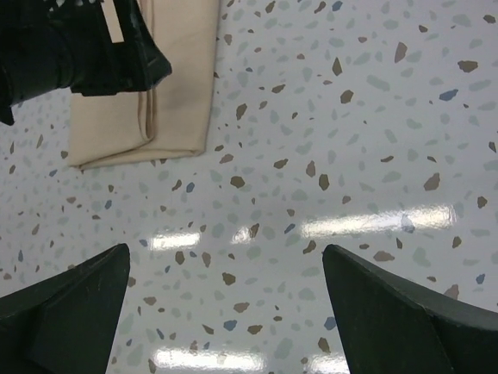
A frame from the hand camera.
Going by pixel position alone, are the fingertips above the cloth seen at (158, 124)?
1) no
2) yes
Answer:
1)
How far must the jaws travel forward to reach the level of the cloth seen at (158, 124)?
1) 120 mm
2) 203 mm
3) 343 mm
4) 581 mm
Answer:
3)
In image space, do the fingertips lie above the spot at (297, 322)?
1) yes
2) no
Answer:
1)
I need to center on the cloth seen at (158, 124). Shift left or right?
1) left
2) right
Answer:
1)
